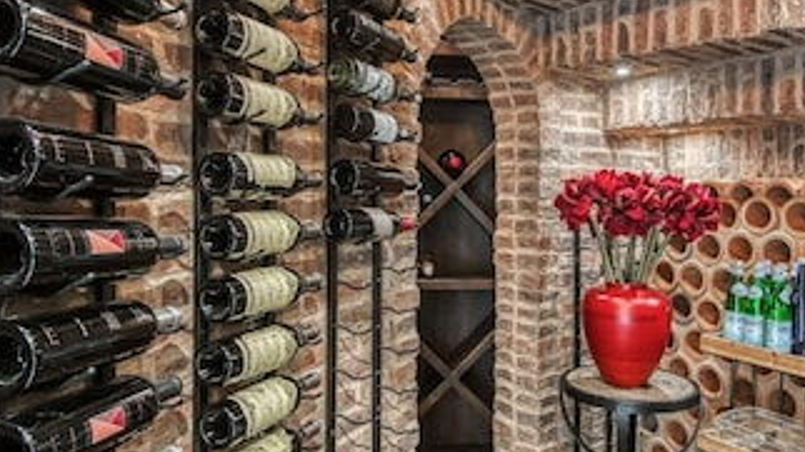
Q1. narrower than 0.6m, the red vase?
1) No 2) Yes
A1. 2

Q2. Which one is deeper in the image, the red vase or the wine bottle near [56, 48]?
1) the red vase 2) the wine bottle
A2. 1

